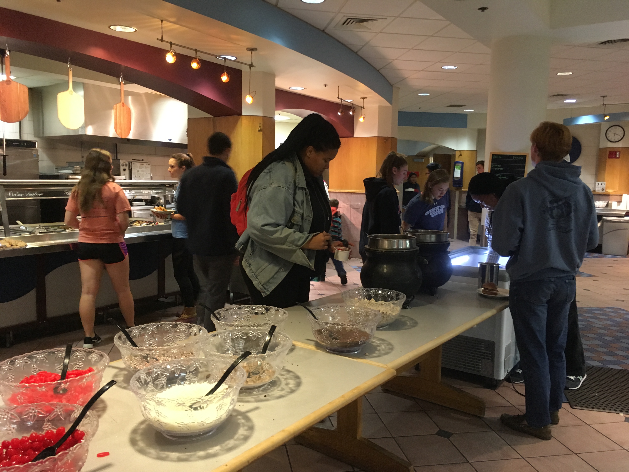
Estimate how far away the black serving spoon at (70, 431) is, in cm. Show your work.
Edges: (115, 381), (40, 460)
True size parallel to the image plane ≈ 21.8 cm
Apparent size = √((115 − 40)² + (460 − 381)²) = 109 px
Focal length ≈ 480 px
Distance from the camera = focal length × true size / apparent size = 480 × 21.8 / 109 = 96.0 cm
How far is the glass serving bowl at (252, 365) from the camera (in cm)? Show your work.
Edges: (200, 347), (290, 347)
True size parallel to the image plane ≈ 27.7 cm
Apparent size = 290 − 200 = 90 px
Distance from the camera = focal length × true size / apparent size = 480 × 27.7 / 90 = 147.7 cm
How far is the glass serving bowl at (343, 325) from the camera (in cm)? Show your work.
Edges: (305, 316), (381, 316)
True size parallel to the image plane ≈ 26.8 cm
Apparent size = 381 − 305 = 76 px
Distance from the camera = focal length × true size / apparent size = 480 × 26.8 / 76 = 169.3 cm
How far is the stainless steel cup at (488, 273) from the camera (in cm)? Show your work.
Edges: (481, 262), (481, 287)
True size parallel to the image plane ≈ 14.9 cm
Apparent size = 287 − 262 = 25 px
Distance from the camera = focal length × true size / apparent size = 480 × 14.9 / 25 = 286.1 cm
